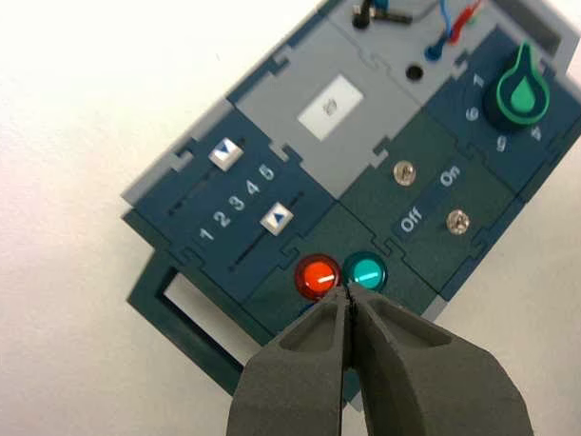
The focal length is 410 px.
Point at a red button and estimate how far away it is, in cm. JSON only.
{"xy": [317, 276], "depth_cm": 27.7}
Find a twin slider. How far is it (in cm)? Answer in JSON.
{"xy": [224, 154], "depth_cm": 27.3}
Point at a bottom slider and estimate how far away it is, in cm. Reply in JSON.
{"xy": [278, 217], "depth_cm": 28.3}
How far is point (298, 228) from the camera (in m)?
0.29
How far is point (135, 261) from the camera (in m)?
0.36
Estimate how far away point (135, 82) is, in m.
0.37
